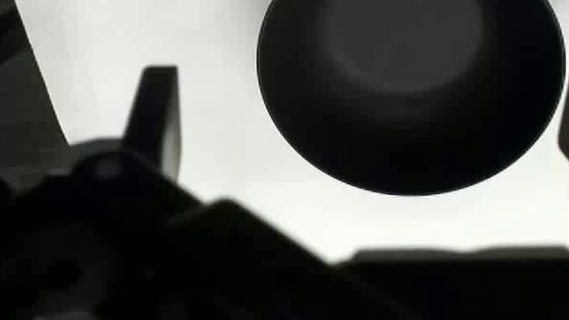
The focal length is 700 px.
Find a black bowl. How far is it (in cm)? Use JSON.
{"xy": [410, 54], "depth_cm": 48.6}
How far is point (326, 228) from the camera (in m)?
0.58
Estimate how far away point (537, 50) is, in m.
0.42
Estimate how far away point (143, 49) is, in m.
0.52
